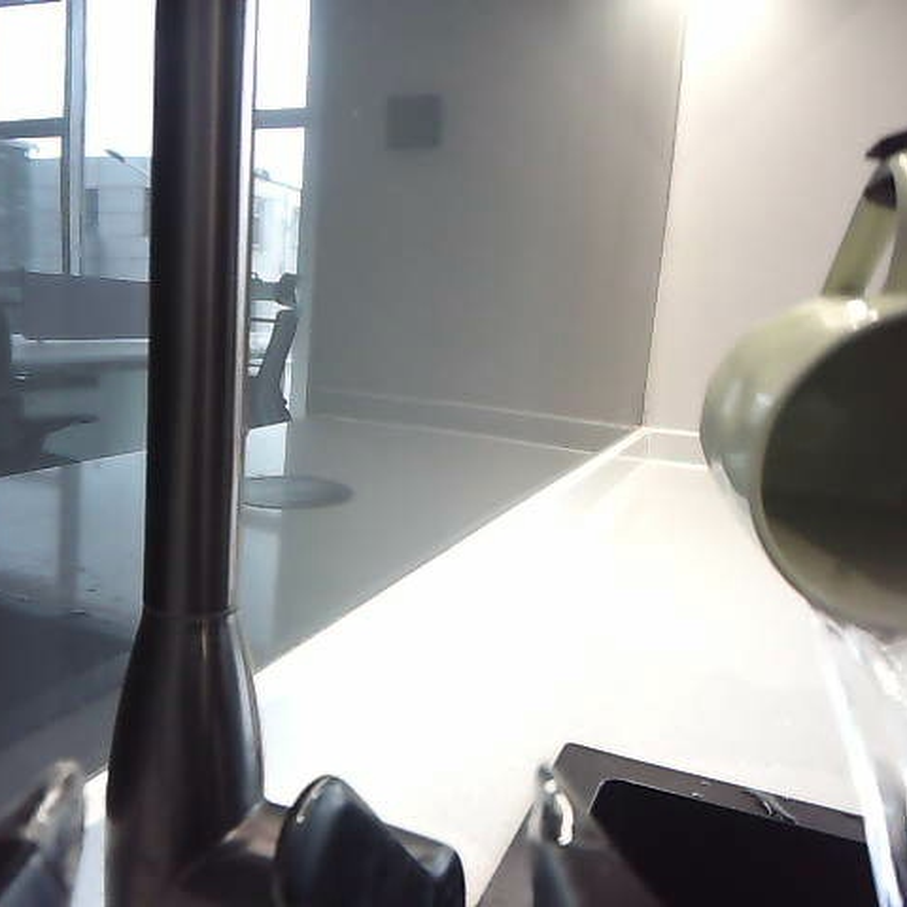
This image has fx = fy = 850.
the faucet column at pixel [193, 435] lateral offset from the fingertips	3.6 centimetres to the left
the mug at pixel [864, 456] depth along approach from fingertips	18.6 centimetres
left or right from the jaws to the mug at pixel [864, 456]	right
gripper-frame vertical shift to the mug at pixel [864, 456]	5.9 centimetres down
